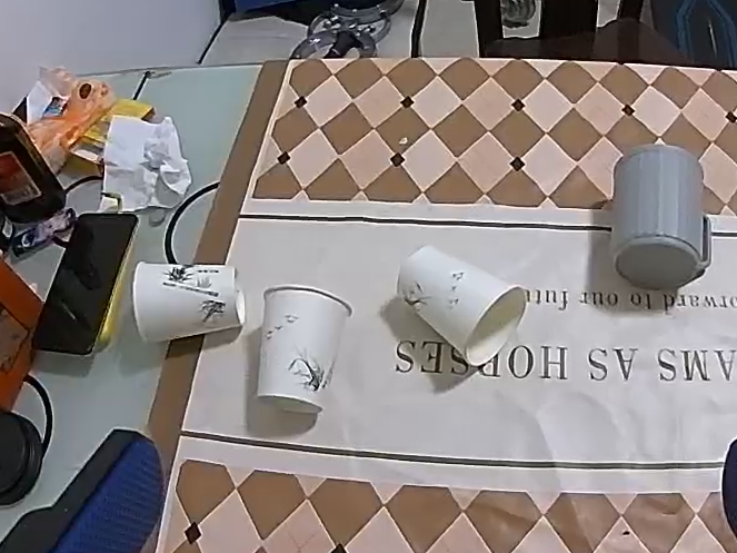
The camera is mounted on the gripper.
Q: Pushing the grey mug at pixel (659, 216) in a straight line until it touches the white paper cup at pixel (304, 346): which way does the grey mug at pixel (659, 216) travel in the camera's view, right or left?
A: Left
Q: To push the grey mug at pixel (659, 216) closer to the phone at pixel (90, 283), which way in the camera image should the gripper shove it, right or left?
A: Left
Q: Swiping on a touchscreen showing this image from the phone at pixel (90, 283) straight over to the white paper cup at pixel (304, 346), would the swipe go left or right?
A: Right
